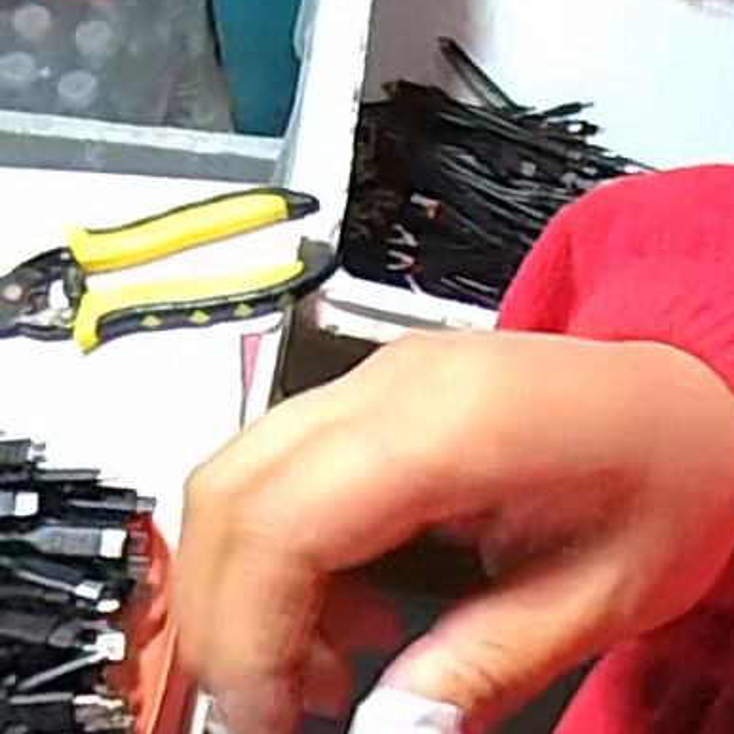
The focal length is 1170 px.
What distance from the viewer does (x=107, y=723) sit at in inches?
13.47

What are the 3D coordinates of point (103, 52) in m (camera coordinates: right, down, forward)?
(-0.222, -0.265, 0.959)

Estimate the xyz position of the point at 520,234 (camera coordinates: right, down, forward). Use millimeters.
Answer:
(79, -69, 599)

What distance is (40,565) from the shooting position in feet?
1.184

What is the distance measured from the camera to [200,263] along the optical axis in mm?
517

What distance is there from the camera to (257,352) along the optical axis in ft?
1.499

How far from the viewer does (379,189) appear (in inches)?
24.78

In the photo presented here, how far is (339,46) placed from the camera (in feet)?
1.756

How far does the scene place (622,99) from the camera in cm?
85.0

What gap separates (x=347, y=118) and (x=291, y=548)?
0.350 metres

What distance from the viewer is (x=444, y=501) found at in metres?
0.208

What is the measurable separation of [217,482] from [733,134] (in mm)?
738

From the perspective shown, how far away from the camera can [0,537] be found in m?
0.369

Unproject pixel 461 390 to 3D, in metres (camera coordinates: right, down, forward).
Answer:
(0.017, 0.004, 0.213)
